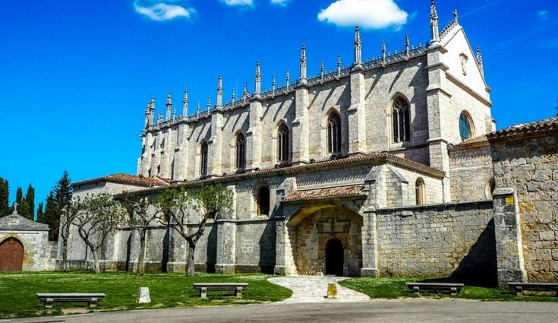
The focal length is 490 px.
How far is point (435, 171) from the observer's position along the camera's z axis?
2988 cm

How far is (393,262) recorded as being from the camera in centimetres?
2309

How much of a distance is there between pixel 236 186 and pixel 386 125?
37.9ft

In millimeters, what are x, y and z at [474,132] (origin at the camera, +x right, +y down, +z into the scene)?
(14524, -2153, 36062)

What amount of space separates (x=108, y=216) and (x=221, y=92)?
55.7 feet

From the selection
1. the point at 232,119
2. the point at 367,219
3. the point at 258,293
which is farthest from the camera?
the point at 232,119

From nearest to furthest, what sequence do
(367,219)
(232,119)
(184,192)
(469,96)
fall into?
(367,219) → (184,192) → (469,96) → (232,119)

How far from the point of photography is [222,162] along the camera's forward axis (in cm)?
4688

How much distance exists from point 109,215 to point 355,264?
2073 cm

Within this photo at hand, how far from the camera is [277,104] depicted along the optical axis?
4247 centimetres

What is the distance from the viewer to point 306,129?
39.3m

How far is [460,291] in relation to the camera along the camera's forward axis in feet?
51.9

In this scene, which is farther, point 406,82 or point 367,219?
point 406,82

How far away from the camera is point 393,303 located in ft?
46.1

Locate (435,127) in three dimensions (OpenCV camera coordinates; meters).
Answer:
(10.08, -2.16, 31.39)

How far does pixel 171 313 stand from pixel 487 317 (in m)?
7.29

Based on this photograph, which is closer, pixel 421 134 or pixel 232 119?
pixel 421 134

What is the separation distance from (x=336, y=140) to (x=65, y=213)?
77.1 ft

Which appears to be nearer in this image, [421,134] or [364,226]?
[364,226]

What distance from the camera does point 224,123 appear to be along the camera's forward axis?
47.6m

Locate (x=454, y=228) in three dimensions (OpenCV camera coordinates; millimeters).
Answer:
(7604, 2887, 21094)

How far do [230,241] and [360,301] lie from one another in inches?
695

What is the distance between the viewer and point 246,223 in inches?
1247
